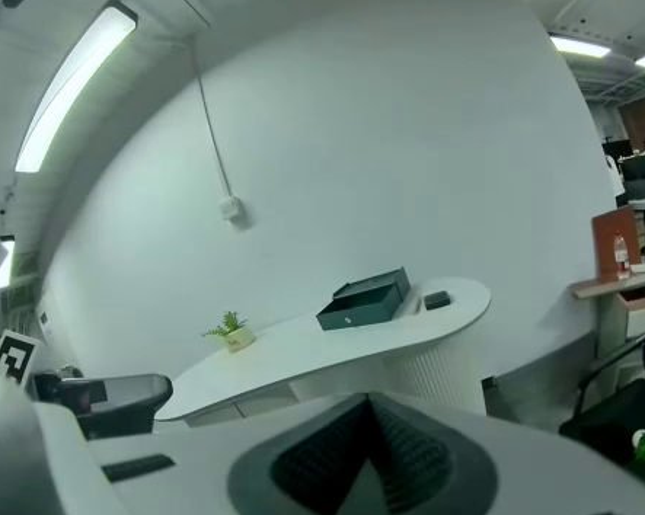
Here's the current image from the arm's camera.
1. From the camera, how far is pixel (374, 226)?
907 millimetres
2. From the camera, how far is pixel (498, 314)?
801 millimetres
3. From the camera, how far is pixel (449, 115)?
785 millimetres
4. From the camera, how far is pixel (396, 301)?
602 millimetres
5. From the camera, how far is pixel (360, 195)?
909 millimetres
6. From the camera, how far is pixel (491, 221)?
782 millimetres
